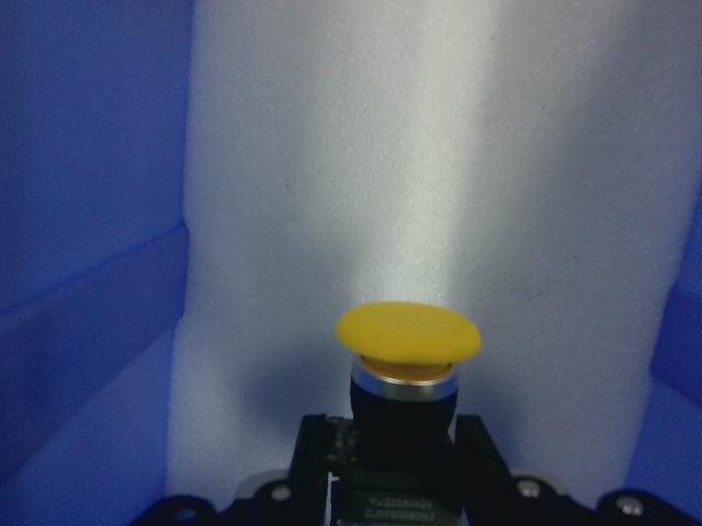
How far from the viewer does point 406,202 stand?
6.82 inches

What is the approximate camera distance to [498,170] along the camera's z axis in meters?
0.171

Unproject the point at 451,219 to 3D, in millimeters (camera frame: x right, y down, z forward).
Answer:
(32, -14, 175)

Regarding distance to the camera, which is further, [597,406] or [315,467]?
[597,406]

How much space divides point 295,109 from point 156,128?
1.78 inches

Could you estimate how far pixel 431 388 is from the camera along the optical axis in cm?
13.7

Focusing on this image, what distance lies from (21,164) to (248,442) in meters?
0.134

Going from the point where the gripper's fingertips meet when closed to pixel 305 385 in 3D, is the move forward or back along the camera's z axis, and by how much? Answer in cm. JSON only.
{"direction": "forward", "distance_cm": 2.6}

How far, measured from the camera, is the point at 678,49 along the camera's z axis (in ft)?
0.538

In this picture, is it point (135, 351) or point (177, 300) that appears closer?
point (135, 351)

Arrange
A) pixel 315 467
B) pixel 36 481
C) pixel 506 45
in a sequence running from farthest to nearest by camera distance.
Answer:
pixel 506 45
pixel 315 467
pixel 36 481

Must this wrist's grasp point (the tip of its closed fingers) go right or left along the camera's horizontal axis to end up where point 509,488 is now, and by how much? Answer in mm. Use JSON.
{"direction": "right", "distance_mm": 24}

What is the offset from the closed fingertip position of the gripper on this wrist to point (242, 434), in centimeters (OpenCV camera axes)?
(-5.4, 0.5, 3.0)

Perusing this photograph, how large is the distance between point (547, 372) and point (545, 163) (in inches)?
2.98

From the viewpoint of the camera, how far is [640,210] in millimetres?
175

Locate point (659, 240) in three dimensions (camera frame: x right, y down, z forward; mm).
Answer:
(106, -7, 177)

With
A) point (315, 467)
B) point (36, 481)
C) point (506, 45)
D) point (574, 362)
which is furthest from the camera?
point (574, 362)

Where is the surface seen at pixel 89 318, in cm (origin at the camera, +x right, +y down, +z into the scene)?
(-6.2, 1.3, 11.6)

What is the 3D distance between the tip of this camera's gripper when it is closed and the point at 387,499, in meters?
0.035

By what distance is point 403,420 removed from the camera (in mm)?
137

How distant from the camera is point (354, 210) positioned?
0.173 meters

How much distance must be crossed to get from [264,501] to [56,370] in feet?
0.170

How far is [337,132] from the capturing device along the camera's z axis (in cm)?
16.8

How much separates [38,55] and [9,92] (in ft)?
0.034

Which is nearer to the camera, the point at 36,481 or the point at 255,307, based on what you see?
the point at 36,481

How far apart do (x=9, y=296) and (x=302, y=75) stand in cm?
10.9

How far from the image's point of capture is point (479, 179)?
172mm
